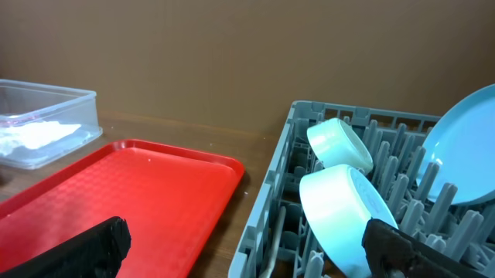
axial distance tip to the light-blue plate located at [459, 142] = 283 mm
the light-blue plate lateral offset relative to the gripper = right 335 mm
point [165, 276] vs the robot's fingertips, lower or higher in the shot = lower
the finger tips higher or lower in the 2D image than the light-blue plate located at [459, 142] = lower
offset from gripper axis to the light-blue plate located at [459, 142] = right 335 mm / down 97 mm
